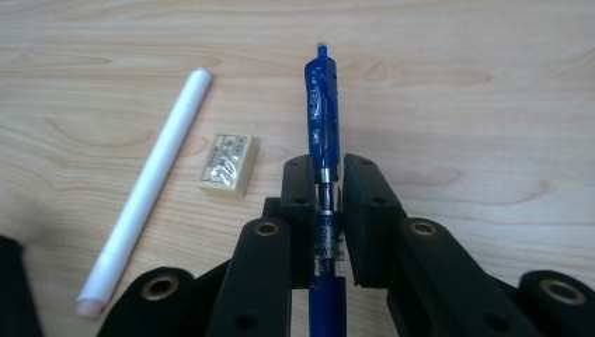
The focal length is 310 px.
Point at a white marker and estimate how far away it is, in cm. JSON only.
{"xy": [110, 263], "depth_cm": 14.6}
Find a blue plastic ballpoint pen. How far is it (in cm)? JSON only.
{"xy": [327, 291], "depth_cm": 9.1}
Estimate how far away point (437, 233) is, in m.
0.070
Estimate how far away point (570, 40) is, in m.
0.158
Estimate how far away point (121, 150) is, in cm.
19.1
